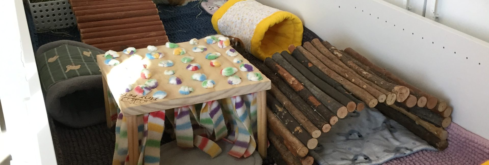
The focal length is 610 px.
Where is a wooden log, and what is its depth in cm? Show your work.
Pixel: (393, 77)
Endpoints: (344, 49), (435, 104)
Size in pixels = √((435 − 344)² + (104 − 49)²) = 106 px
True size ≈ 23.2 cm
Distance = focal length × true size / size in pixels = 610 × 23.2 / 106 = 133.5 cm
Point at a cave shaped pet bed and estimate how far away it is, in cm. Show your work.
Pixel: (72, 83)
Endpoints: (57, 41), (86, 126)
Size in pixels = √((86 − 57)² + (126 − 41)²) = 90 px
True size ≈ 20.7 cm
Distance = focal length × true size / size in pixels = 610 × 20.7 / 90 = 140.3 cm
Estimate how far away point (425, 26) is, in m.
1.291
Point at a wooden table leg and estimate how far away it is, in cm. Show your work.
Pixel: (261, 122)
Endpoints: (261, 91), (263, 158)
Size in pixels = √((263 − 261)² + (158 − 91)²) = 67 px
True size ≈ 13.6 cm
Distance = focal length × true size / size in pixels = 610 × 13.6 / 67 = 123.8 cm
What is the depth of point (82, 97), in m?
1.433
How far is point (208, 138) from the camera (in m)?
1.301
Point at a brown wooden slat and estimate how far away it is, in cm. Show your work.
Pixel: (123, 37)
Endpoints: (82, 41), (165, 32)
Size in pixels = √((165 − 82)² + (41 − 32)²) = 83 px
True size ≈ 23.8 cm
Distance = focal length × true size / size in pixels = 610 × 23.8 / 83 = 174.9 cm
